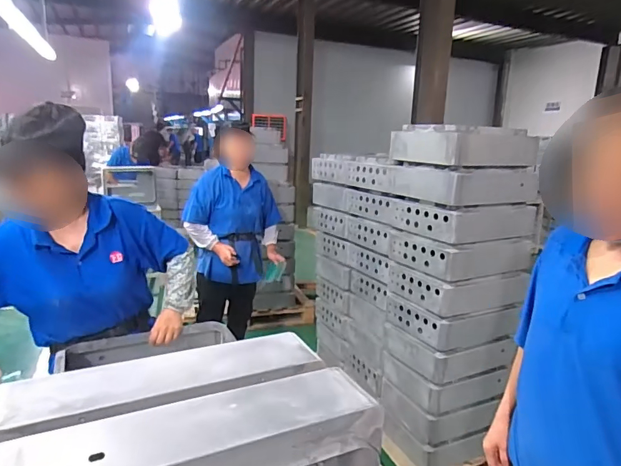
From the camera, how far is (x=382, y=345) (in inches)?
75.63

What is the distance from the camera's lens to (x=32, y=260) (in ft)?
3.67

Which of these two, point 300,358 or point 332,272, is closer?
point 300,358

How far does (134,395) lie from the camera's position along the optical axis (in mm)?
595

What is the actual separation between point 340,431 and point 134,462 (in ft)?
0.79

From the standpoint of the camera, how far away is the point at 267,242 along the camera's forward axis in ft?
7.99

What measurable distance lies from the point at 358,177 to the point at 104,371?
4.956 feet

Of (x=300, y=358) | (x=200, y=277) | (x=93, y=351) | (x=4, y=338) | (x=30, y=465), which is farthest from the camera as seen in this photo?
(x=200, y=277)

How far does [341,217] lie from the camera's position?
2.15 m

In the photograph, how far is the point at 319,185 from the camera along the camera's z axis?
230.5 centimetres

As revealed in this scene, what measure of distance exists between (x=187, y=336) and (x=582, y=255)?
101.8 cm

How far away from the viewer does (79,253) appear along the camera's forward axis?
1.14m

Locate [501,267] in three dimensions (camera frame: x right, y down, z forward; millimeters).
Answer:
(706, 126, 1625)

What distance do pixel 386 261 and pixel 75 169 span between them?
120.9 centimetres

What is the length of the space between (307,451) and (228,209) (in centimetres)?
177.7

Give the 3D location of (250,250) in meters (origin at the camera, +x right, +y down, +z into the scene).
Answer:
(-0.319, 0.091, 2.325)

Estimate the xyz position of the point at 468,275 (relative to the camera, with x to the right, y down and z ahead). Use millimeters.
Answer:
(570, 152, 1583)

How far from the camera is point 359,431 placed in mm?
565

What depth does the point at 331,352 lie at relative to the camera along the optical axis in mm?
2348

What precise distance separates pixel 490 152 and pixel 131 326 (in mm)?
1288

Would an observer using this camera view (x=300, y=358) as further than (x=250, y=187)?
No

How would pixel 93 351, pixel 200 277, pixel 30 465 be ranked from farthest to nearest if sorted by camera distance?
pixel 200 277 → pixel 93 351 → pixel 30 465

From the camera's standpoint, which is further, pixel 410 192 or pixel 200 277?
pixel 200 277
